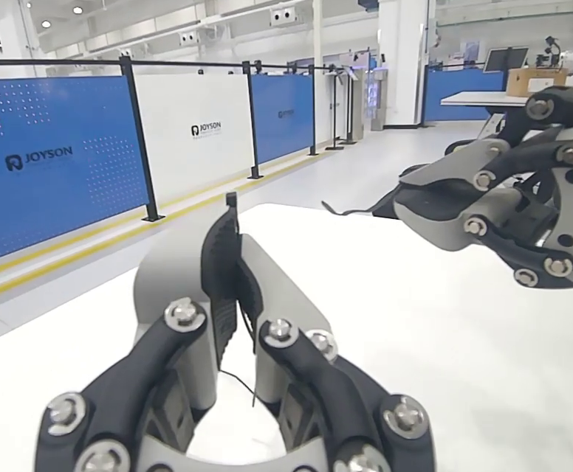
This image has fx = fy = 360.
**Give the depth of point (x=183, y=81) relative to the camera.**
2.56 meters

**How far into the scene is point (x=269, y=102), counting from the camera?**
3.49 meters

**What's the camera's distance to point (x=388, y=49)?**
5.13 meters

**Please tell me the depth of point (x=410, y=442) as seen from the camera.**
0.07 meters

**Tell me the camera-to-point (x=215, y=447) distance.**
0.27 meters

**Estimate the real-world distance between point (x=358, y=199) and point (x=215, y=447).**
2.54 meters

